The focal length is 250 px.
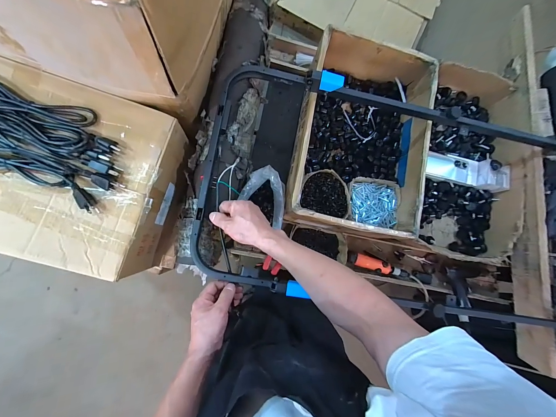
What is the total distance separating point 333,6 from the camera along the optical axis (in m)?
1.587

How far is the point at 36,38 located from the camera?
38.7cm

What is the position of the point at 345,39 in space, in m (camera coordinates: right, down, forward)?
(0.188, -0.469, 0.704)

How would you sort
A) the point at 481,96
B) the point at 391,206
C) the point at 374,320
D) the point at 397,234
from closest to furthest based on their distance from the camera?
1. the point at 374,320
2. the point at 397,234
3. the point at 391,206
4. the point at 481,96

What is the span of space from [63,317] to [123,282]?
316 mm

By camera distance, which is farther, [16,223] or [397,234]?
[397,234]

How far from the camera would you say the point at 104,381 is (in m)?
1.291

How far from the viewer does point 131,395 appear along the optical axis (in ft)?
4.248

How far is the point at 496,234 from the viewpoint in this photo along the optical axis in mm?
797

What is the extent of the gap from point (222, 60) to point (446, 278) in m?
0.958

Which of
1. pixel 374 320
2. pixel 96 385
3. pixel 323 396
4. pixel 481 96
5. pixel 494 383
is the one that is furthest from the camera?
pixel 96 385

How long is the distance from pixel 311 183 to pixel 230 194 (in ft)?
0.810

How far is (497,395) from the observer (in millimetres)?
228

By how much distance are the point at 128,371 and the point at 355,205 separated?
4.697 ft

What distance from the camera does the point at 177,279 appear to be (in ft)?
4.471

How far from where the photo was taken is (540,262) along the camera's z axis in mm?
706

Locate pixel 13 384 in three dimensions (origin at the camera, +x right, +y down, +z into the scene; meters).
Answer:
(-1.286, 0.856, 1.235)

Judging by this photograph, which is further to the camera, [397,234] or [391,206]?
[391,206]

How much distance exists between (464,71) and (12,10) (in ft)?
3.554

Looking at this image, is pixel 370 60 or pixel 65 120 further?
pixel 370 60

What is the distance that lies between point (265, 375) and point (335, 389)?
9.6 cm

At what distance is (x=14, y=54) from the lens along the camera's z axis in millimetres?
452

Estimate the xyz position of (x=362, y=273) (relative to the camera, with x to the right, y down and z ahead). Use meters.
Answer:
(0.274, 0.213, 0.827)
